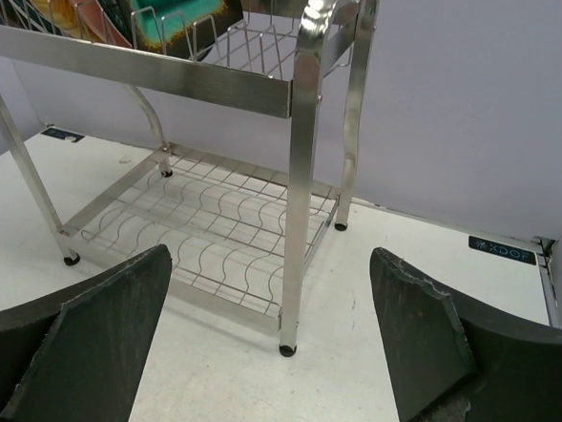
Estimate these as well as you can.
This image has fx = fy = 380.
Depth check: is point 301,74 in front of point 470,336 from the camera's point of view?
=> nope
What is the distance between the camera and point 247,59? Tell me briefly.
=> The camera is separated from point 247,59 by 0.649 metres.
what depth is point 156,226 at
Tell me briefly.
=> The z-distance from the camera to point 156,226 is 0.672 metres.
